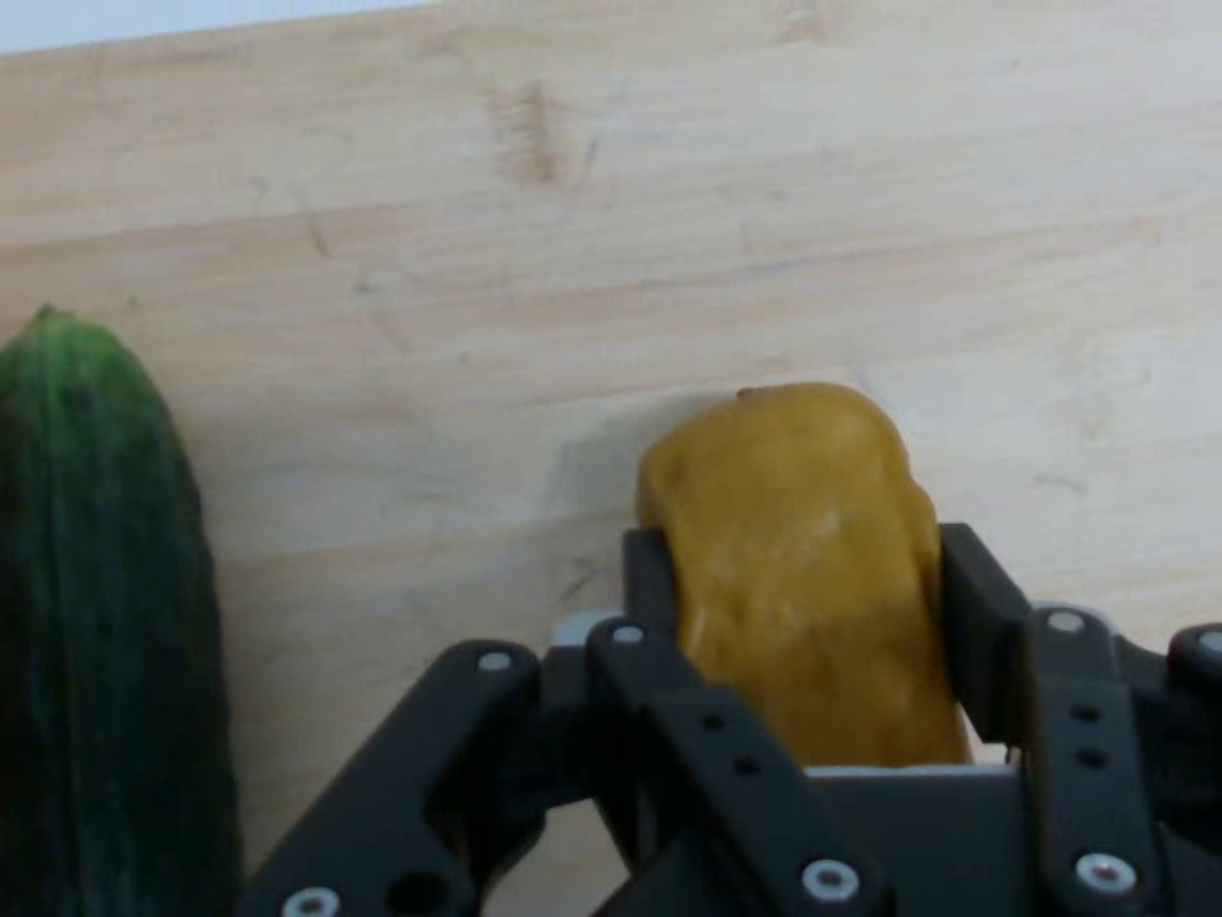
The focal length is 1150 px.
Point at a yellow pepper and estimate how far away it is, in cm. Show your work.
Pixel: (812, 575)
Opposite edges: (678, 601), (941, 564)
Size in pixels = √((941 - 678)² + (601 - 564)²) = 266 px
Actual size ≈ 4.1 cm
Distance = focal length × actual size / size in pixels = 1150 × 4.1 / 266 = 17.7 cm
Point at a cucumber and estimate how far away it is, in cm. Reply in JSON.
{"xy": [96, 650], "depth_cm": 17.8}
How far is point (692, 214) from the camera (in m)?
0.216
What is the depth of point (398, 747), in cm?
12.2
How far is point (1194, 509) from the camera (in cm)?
20.7
